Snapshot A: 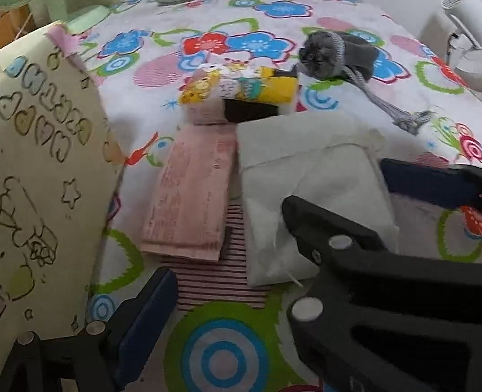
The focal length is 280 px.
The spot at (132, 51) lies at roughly 0.27 m from the camera.
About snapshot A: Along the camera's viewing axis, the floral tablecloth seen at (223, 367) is 0.10 m out.
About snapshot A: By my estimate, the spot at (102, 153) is 0.13 m from the camera.
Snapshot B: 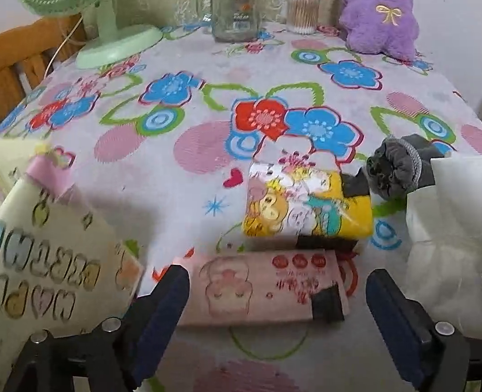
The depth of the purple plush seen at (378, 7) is 0.31 m.
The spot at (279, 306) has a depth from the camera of 0.13 m.
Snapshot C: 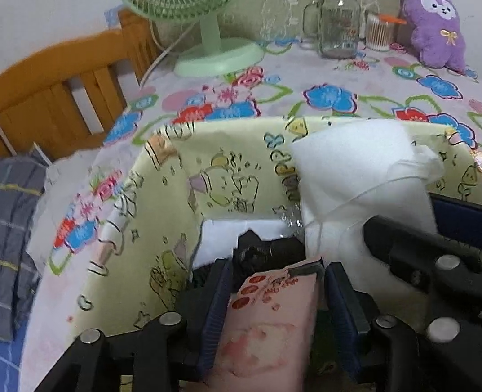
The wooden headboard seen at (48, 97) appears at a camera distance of 0.62 m.
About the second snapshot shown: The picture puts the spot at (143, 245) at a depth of 0.17 m.
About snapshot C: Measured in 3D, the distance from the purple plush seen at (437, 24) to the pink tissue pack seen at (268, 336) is 0.60 m.
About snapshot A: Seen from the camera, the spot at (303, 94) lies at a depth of 0.19 m.
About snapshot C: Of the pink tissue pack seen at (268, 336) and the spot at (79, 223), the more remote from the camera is the spot at (79, 223).
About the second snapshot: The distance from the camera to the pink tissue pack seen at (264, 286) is 0.14 m.
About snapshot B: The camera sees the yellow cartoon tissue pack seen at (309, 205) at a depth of 0.15 m.
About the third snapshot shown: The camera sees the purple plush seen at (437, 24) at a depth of 0.36 m.
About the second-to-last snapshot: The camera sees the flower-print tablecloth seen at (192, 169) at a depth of 0.21 m.
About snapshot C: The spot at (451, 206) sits 0.09 m from the camera.
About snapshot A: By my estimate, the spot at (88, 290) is 0.12 m from the camera.
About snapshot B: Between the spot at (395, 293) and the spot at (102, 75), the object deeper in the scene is the spot at (102, 75).
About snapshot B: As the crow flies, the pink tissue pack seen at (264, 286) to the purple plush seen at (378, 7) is 0.42 m.
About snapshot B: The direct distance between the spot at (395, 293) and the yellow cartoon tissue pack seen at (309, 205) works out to 0.07 m.
